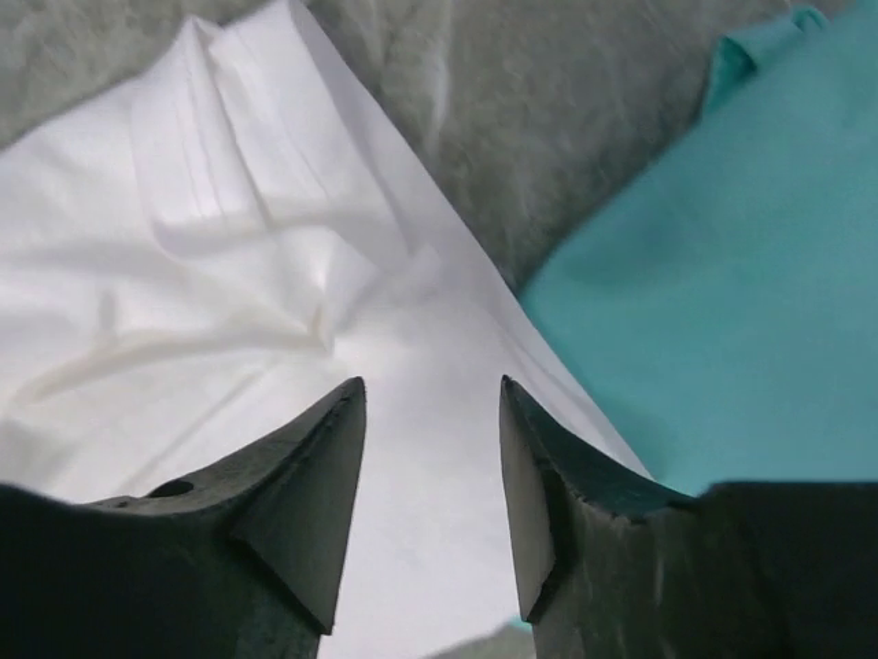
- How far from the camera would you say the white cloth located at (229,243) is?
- Estimated at 17.9 cm.
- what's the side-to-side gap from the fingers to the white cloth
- For the white cloth: 6.9 cm to the left.
